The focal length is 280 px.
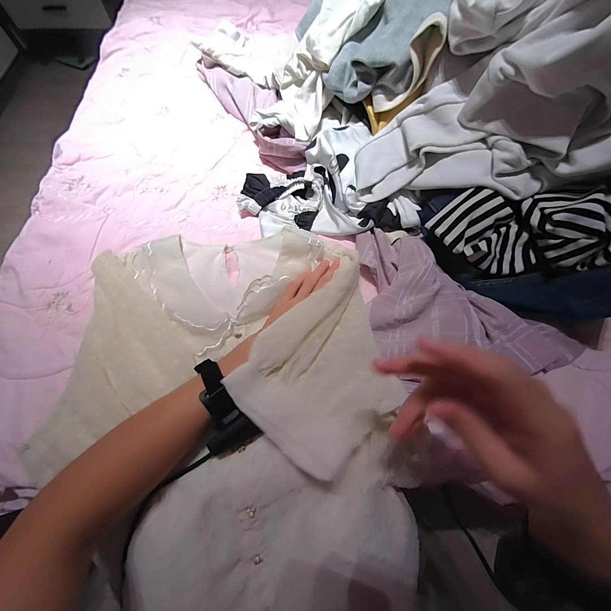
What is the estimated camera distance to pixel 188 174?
50.9 cm

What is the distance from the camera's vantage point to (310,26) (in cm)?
48.5

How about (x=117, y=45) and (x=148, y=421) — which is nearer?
(x=148, y=421)

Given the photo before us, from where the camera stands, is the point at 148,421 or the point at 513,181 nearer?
the point at 148,421

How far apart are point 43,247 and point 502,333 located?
2.271 ft

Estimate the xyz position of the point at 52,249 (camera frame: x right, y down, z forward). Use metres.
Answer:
(-0.390, -0.086, 0.431)

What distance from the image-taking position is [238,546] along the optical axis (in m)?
0.33

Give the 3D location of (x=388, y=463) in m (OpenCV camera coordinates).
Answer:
(0.091, 0.174, 0.308)

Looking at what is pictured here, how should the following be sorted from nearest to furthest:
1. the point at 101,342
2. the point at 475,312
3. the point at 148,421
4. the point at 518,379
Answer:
1. the point at 518,379
2. the point at 148,421
3. the point at 101,342
4. the point at 475,312

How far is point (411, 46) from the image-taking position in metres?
0.40

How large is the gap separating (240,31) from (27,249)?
67.9 centimetres

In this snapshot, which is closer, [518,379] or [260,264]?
[518,379]

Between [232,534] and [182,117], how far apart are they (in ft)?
2.39

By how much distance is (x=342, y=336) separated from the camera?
0.36 m

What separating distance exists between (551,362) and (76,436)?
60.1 cm

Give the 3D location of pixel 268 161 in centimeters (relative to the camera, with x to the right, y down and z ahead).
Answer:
(-7.1, -27.7, 53.6)

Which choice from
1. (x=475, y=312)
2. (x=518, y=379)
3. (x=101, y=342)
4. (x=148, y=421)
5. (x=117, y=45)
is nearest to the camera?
(x=518, y=379)

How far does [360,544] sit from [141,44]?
1068mm

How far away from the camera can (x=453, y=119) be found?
402mm

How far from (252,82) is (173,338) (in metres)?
0.57

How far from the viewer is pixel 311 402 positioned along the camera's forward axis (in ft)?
1.01

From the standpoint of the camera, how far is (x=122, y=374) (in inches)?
13.85

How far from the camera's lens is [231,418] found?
1.057ft
